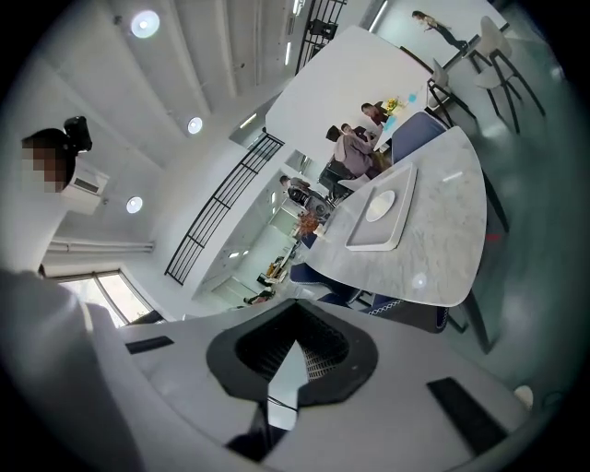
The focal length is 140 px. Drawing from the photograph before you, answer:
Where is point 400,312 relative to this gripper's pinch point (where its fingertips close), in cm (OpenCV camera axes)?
(23.0, 12.2, 13.1)

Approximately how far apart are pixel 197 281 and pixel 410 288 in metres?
4.811

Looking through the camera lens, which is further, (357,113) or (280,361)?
(357,113)

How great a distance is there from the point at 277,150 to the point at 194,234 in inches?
150.86

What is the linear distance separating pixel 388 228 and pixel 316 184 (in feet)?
14.313

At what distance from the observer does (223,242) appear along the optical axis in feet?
12.396

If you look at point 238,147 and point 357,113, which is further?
point 238,147

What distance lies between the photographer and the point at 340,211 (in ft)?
3.522

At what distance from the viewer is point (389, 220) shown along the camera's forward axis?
1.358 ft

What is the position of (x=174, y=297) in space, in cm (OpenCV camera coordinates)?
(-370.8, 195.0, 315.8)

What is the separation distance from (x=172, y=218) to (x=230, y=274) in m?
2.818

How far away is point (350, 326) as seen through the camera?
0.064 meters

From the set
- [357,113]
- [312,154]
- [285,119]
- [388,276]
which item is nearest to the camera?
[388,276]

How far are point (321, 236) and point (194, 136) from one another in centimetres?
568.4

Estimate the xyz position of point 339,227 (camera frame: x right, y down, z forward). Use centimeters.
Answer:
(27.3, -3.6, 88.5)

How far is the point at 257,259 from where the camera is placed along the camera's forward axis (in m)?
5.252

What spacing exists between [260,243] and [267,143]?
378.8 centimetres

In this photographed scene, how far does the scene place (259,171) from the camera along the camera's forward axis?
4227 millimetres

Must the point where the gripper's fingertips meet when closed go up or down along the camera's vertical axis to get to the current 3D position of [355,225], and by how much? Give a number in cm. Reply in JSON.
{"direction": "up", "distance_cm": 8.6}

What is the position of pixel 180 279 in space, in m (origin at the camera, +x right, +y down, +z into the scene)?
(-3.641, 1.461, 3.439)

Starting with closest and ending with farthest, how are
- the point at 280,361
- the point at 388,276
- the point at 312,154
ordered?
the point at 280,361, the point at 388,276, the point at 312,154

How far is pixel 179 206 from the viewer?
3.503 metres

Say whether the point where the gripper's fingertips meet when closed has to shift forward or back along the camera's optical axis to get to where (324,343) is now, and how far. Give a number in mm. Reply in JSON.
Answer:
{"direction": "back", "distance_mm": 37}

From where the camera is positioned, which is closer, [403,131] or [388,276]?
[388,276]

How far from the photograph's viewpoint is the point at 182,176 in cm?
354.7

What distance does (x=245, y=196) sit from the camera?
404.8 cm

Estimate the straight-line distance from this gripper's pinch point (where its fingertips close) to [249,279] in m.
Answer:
5.692
